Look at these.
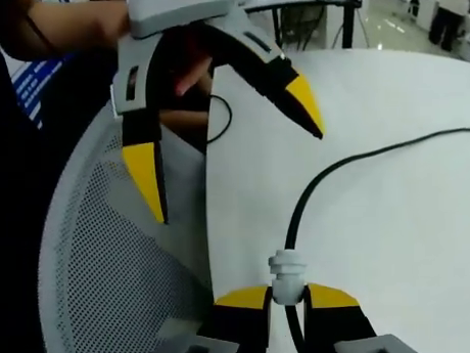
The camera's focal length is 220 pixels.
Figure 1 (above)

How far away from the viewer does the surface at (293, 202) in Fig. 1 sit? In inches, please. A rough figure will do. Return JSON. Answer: {"estimate_in": 10}
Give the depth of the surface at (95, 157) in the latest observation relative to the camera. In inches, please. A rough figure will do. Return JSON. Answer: {"estimate_in": 8}
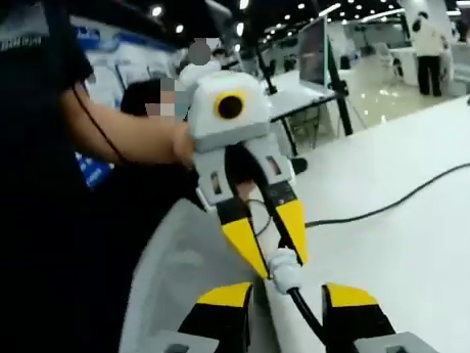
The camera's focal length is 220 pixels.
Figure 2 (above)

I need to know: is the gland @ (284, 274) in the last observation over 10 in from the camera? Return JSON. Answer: {"estimate": false}
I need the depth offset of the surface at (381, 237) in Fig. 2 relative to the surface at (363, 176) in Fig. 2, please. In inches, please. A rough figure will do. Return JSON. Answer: {"estimate_in": -6}
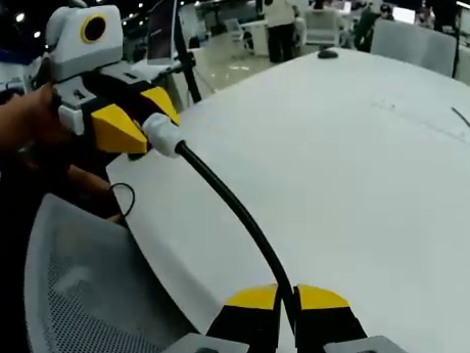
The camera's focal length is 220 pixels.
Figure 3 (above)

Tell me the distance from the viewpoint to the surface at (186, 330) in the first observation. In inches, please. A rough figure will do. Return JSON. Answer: {"estimate_in": 8}
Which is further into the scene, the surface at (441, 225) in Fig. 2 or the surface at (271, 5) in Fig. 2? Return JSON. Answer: {"estimate": "surface at (271, 5) in Fig. 2"}
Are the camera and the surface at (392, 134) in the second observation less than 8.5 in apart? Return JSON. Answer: {"estimate": false}
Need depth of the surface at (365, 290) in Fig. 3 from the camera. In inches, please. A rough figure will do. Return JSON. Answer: {"estimate_in": 7}
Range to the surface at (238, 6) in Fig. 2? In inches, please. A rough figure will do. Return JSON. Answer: {"estimate_in": 114}
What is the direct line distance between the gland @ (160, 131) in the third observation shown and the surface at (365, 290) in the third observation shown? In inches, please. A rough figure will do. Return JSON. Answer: {"estimate_in": 9}
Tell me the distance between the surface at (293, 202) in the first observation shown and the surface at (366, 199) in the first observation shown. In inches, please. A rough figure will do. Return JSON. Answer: {"estimate_in": 4}
